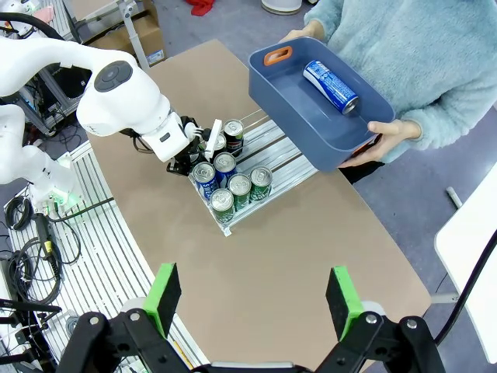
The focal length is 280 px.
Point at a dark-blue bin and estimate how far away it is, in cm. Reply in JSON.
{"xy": [289, 87], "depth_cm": 62.9}
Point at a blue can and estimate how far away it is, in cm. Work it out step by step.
Position in the image: (225, 162)
Edges: (216, 170), (236, 169)
Size in the image = sqrt((236 - 216)^2 + (170 - 169)^2) = 20 px
Actual size: about 4.4 cm
Depth = focal length * actual size / size in the image = 280 * 4.4 / 20 = 61.6 cm
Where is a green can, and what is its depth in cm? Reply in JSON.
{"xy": [261, 175], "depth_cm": 62.9}
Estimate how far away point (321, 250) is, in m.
0.71
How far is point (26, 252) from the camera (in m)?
0.81
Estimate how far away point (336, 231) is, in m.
0.73
